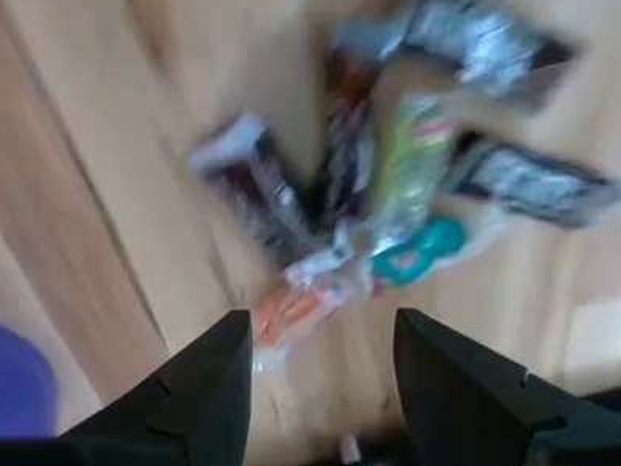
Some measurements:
Which is nearer in depth, the surface at column 86, row 401 or the surface at column 447, row 129? Reply in plain English. The nearer one is the surface at column 447, row 129.
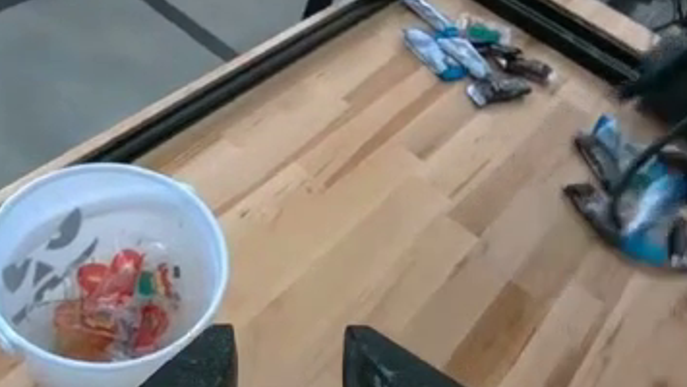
Which is nearer in depth, the surface at column 26, row 24 or the surface at column 298, row 171? Reply in plain English. The nearer one is the surface at column 298, row 171.
